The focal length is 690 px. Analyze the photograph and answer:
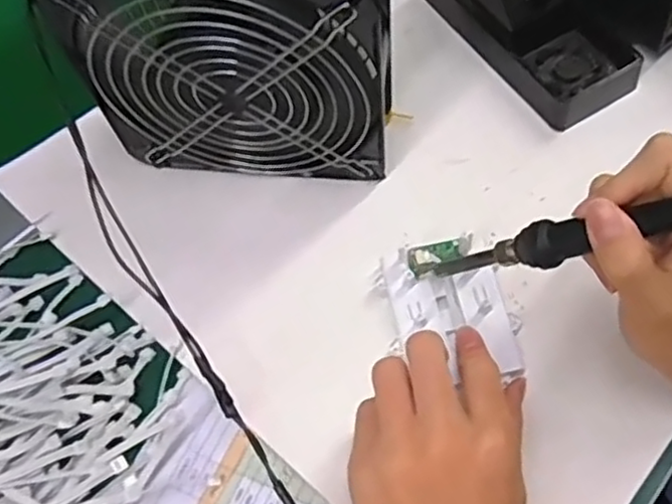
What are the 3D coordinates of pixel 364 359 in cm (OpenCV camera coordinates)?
(1.7, 5.6, 36.1)

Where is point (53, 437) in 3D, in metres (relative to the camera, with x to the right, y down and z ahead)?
(-0.130, 0.087, 0.348)

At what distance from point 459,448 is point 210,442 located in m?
0.14

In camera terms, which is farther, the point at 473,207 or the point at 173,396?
the point at 473,207

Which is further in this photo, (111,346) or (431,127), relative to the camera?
(431,127)

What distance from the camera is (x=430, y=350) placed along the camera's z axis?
0.982 ft

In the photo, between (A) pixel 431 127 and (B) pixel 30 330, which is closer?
(B) pixel 30 330

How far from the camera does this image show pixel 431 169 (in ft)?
1.37

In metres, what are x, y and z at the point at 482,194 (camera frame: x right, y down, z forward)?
(0.089, -0.035, 0.405)

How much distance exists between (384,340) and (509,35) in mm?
211

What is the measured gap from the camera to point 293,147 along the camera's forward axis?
38.4 centimetres

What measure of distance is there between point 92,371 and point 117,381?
0.01 m

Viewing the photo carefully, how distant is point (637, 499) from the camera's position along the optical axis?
31.5cm

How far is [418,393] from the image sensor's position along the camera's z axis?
28.9 centimetres

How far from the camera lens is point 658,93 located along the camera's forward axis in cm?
43.3

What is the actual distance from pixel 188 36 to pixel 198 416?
0.597 ft

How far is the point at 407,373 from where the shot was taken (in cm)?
30.0

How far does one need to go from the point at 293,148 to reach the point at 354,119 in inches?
1.80

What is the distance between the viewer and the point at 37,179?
426 millimetres

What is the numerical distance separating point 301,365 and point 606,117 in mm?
250

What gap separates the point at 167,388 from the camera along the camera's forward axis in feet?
1.18
